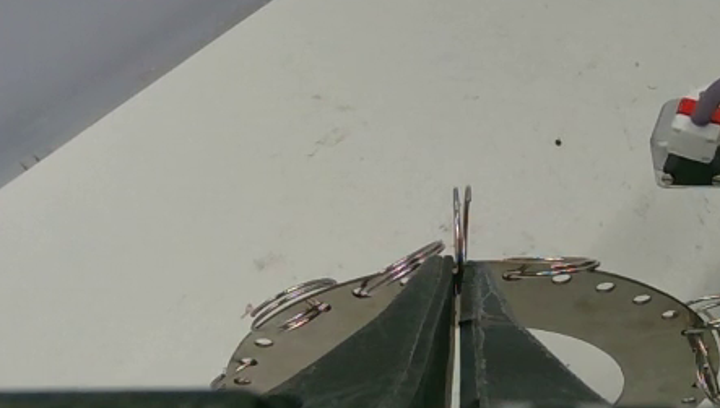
range to the spot at pixel (77, 321):
53.5 cm
depth to the spot at pixel (368, 231):
50.8 cm
farther item, the spot at pixel (509, 23) vs the spot at pixel (477, 340):
the spot at pixel (509, 23)
the spot at pixel (12, 207) camera distance:
63.8 cm
the spot at pixel (408, 145) distance to camera:
55.1 cm
